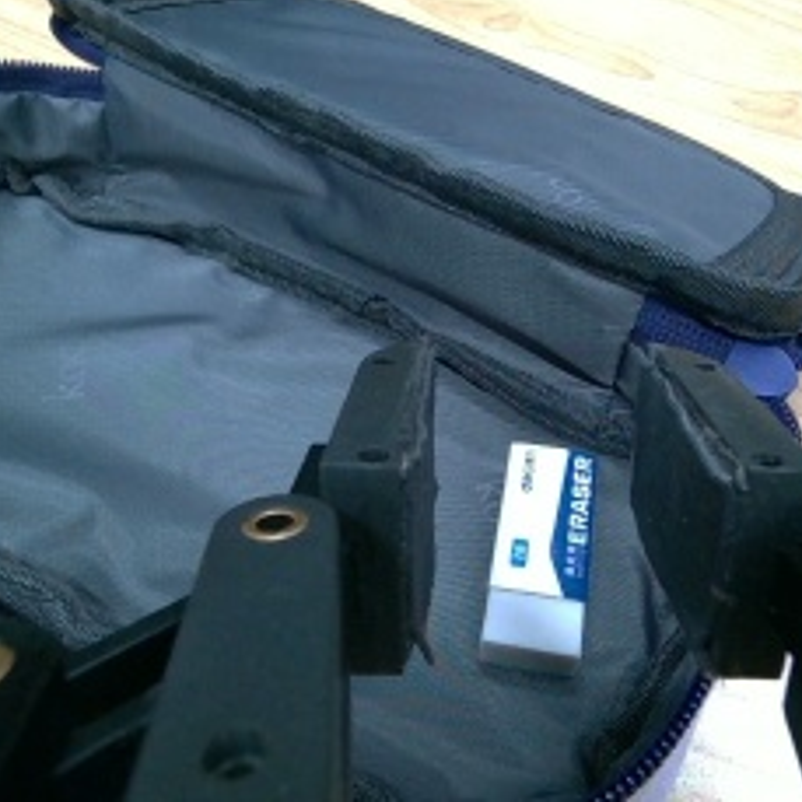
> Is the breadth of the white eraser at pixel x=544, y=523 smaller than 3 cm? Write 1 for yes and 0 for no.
1
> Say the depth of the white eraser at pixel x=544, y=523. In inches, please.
around 5.7 in
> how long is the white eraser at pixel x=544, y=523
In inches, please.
around 1.6 in
